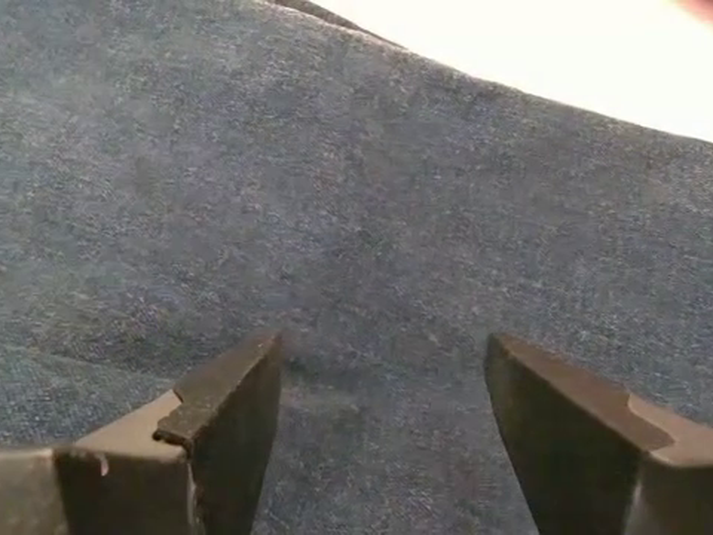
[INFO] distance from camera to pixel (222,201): 14.4 centimeters
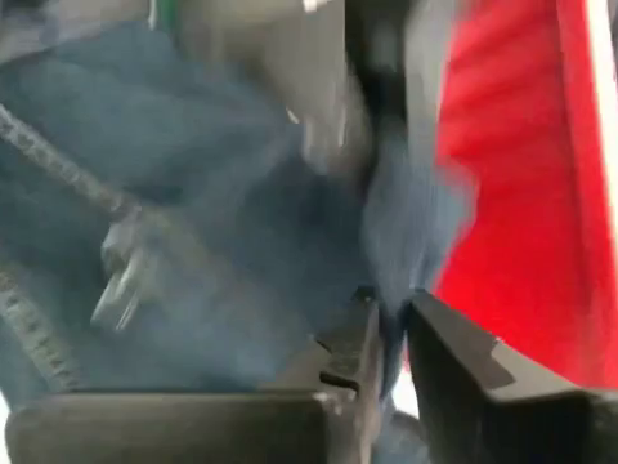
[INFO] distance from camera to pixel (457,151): 28.4 centimeters
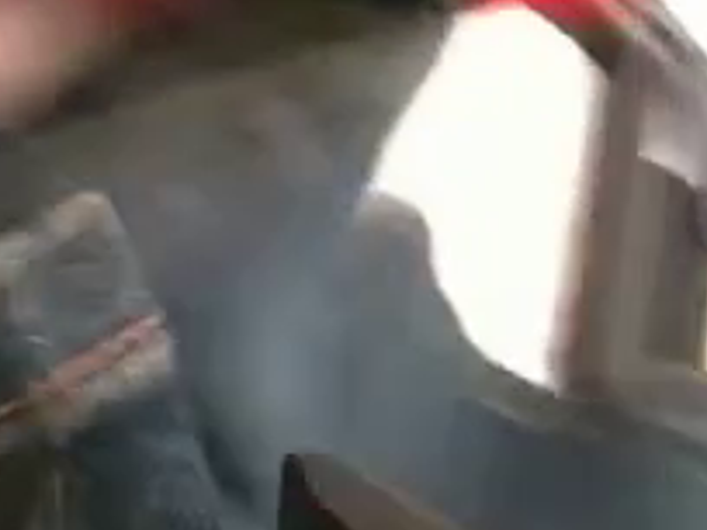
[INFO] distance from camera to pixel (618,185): 38.2 centimeters
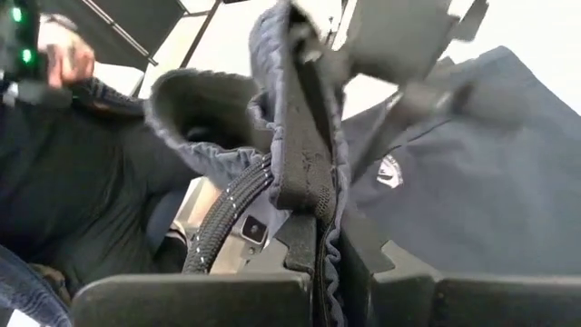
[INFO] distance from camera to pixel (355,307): 7.7 centimeters
